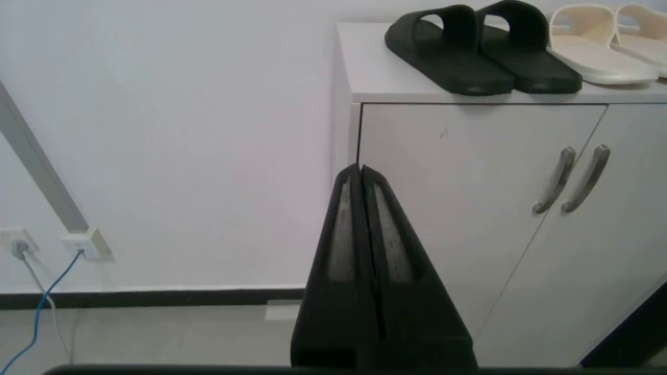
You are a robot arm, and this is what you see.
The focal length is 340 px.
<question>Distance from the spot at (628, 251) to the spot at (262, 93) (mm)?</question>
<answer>568</answer>
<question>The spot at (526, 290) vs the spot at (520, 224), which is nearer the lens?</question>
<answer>spot at (520, 224)</answer>
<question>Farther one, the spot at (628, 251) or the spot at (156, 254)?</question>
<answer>spot at (156, 254)</answer>
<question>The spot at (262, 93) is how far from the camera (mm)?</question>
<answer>550</answer>
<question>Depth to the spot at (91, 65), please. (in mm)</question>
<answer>513</answer>
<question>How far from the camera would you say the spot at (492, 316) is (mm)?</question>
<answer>531</answer>
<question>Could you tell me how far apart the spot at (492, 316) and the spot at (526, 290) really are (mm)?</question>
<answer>74</answer>
